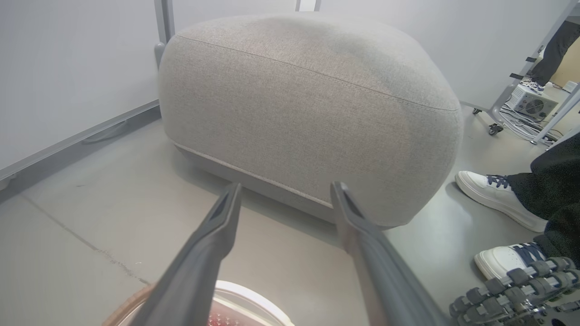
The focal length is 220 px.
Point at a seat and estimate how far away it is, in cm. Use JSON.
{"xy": [307, 109], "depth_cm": 32.2}
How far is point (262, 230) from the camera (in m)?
0.467
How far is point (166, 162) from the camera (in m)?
0.576
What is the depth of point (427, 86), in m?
0.311
